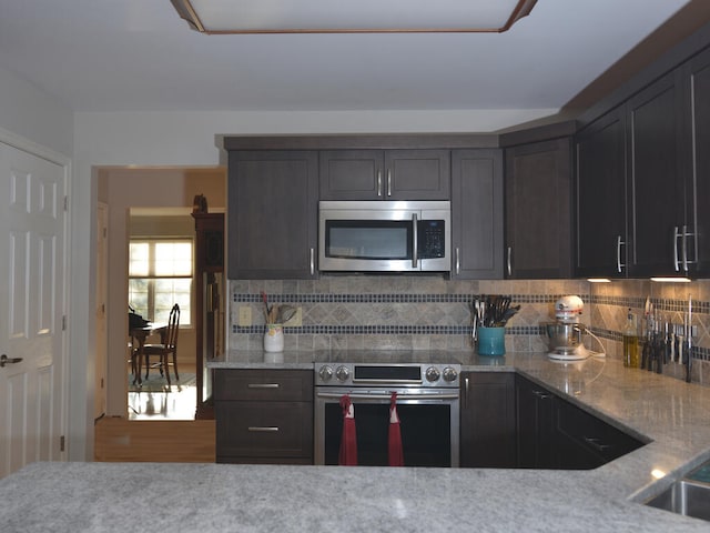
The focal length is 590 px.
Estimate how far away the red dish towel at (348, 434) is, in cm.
297.3
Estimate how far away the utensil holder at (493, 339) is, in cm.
347.9
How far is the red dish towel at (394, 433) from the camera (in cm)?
295.7
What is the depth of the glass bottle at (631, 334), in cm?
295.1
